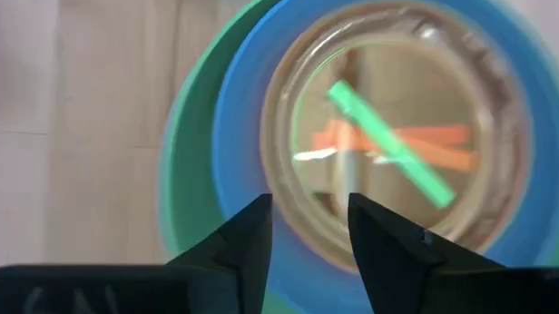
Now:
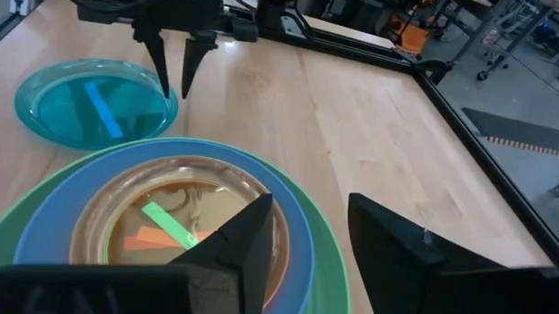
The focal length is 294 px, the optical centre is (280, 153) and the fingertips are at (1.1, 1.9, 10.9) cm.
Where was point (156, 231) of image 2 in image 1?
[348, 126]
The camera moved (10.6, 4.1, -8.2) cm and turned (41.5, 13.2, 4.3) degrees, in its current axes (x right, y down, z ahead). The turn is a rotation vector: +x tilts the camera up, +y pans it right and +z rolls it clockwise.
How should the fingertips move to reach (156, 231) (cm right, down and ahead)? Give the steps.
Same point in image 1: (348, 126)
Lens distortion: small
Corrected for the turn = (348, 126) rotated by (-41.5, -13.2, -4.3) degrees = (290, 363)
Shift in x = 290 - 156 = 134 px
Pixels from centre = 290 - 280 = 10 px
Depth = (focal length * move right - pixels from centre * move ahead) / shift = (294 * 10.6 - 10 * (-8.2)) / 134 = (3116.4 - (-82)) / 134 = 3198.4 / 134 = 23.9 cm
Right of the camera = (x - centre x) * depth / focal length = (156 - 280) * 23.9 / 294 = -10.1 cm
Down from the camera = (y - centre y) * depth / focal length = (231 - 153) * 23.9 / 294 = 6.3 cm
Offset = (right, down, depth) - fingertips = (-10.1, 6.3, 23.9) - (1.1, 1.9, 10.9) = (-11.2, 4.4, 13.0) cm
Between the fingers? no
